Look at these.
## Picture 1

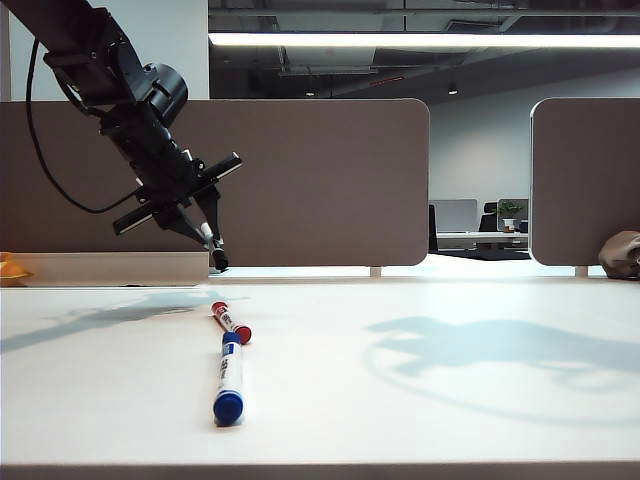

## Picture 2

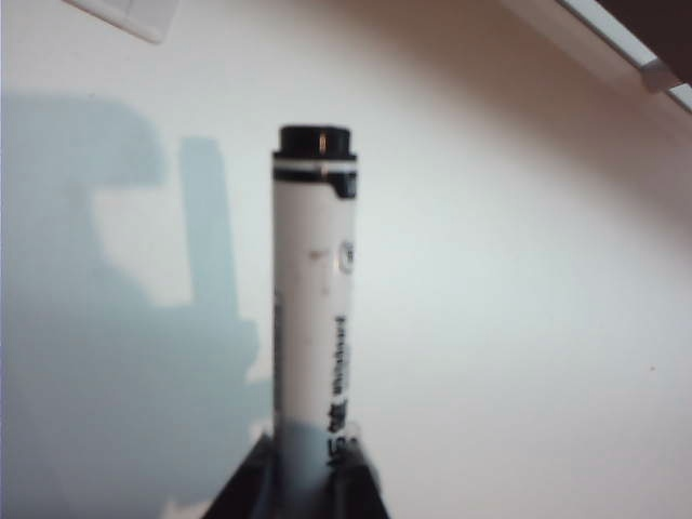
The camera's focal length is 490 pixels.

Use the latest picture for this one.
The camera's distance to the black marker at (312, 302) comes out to 0.084 meters.
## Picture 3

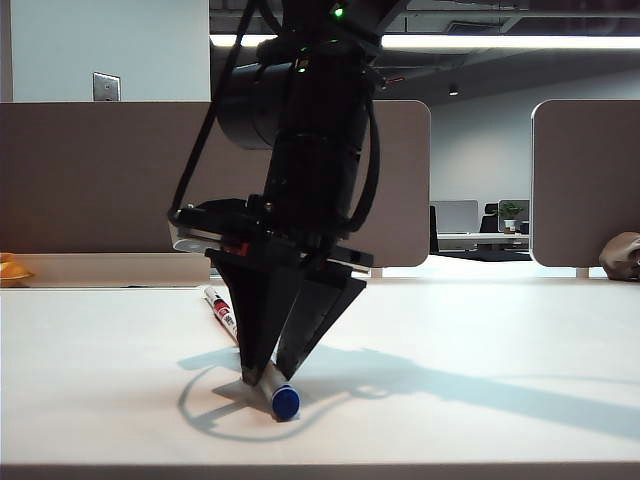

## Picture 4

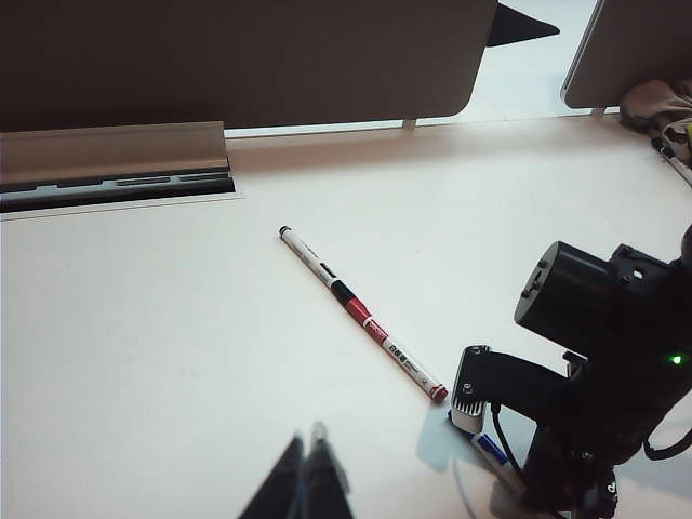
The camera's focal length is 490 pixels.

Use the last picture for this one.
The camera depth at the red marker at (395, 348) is 0.504 meters.
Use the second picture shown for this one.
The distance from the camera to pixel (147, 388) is 0.161 meters.
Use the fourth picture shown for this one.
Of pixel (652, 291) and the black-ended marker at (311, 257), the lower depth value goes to pixel (652, 291).
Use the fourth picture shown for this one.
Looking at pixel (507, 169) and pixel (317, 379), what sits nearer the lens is pixel (317, 379).
